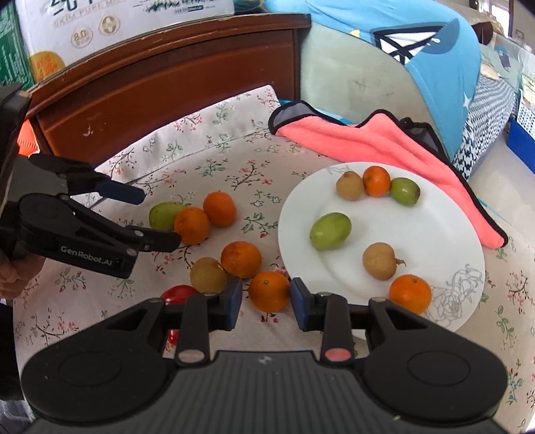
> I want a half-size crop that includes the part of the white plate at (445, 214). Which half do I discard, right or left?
left
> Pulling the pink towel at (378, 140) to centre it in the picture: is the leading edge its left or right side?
left
